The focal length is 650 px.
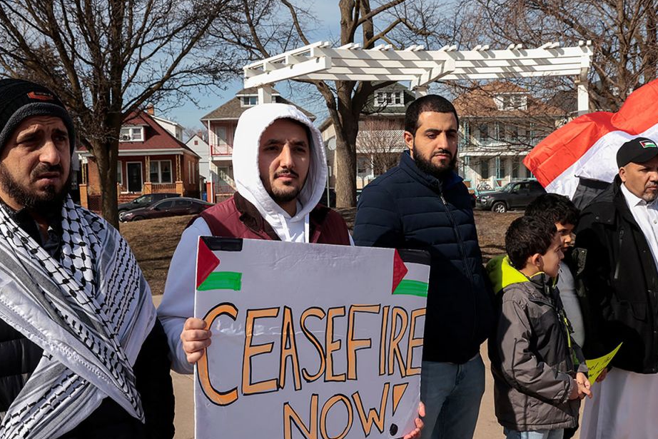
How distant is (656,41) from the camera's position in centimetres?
1024

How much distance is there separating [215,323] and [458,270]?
1.21 meters

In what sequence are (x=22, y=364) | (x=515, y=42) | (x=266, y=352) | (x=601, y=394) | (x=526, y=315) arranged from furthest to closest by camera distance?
1. (x=515, y=42)
2. (x=601, y=394)
3. (x=526, y=315)
4. (x=266, y=352)
5. (x=22, y=364)

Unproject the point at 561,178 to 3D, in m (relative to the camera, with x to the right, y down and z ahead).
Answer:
(1.50, -0.26, 4.17)

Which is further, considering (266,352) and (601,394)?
(601,394)

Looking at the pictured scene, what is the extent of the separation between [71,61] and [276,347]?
31.0 feet

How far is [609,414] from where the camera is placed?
3514 mm

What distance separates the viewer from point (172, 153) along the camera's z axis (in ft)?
146

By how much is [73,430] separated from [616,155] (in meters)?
3.22

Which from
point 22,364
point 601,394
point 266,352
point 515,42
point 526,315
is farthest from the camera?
point 515,42

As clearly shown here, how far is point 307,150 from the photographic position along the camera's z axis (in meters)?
2.32

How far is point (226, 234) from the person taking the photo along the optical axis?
217cm

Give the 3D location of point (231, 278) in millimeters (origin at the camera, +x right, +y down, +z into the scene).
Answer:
(-289, 174, 1910)

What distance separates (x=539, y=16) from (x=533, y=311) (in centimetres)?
953

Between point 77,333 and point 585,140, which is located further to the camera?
point 585,140

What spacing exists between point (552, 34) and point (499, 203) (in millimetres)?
20202

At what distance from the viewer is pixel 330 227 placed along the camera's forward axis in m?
2.43

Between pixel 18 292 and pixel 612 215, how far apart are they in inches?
115

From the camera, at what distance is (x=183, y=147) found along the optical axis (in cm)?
4479

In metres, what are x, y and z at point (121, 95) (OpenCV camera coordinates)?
(-3.39, -2.03, 10.56)

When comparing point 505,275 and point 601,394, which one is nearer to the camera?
point 505,275

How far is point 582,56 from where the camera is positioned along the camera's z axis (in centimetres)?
860

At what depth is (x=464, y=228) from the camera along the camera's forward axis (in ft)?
9.16
